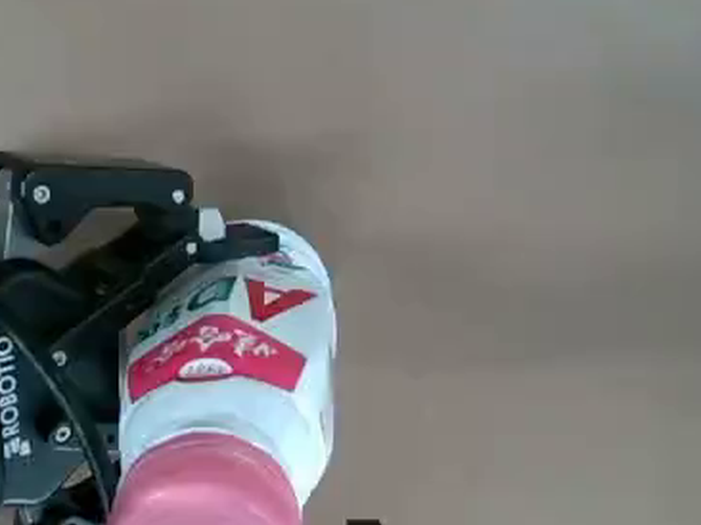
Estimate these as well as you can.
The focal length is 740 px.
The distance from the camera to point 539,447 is 360 millimeters.
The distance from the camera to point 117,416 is 222 millimeters.
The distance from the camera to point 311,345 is 212 millimeters.
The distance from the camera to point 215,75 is 310 millimeters.
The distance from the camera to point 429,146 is 324 millimeters.
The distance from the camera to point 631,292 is 346 millimeters.
